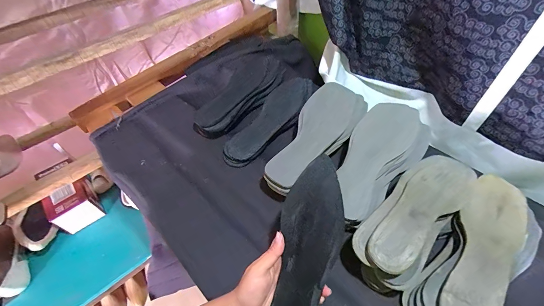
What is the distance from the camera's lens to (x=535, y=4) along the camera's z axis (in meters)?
0.419

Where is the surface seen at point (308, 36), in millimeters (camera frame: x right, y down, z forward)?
(119, -377, 856)

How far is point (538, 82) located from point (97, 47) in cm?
77.1

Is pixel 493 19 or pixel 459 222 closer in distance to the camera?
pixel 459 222

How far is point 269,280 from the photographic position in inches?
12.90

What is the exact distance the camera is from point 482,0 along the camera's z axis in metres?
0.451

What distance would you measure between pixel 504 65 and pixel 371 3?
0.948 ft

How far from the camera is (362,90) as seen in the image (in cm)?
73.1

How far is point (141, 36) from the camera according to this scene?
486 mm

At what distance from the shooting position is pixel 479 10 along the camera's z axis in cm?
46.1

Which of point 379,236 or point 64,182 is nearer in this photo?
point 379,236

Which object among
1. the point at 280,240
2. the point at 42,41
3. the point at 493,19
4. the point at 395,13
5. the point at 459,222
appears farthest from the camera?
the point at 42,41

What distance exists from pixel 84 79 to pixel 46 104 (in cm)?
13.9

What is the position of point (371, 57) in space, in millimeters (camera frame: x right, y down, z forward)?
(255, -245, 679)

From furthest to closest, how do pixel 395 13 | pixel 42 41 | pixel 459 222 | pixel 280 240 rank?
pixel 42 41
pixel 395 13
pixel 459 222
pixel 280 240

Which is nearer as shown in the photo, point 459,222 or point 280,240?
point 280,240

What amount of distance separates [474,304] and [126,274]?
721 mm

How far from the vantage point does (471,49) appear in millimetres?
501

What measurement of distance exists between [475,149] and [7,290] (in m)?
1.165

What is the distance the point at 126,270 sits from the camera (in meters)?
0.666

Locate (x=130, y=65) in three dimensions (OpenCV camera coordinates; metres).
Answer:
(-0.559, -0.346, 1.039)

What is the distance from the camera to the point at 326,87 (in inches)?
21.05

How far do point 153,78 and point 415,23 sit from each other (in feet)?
2.107
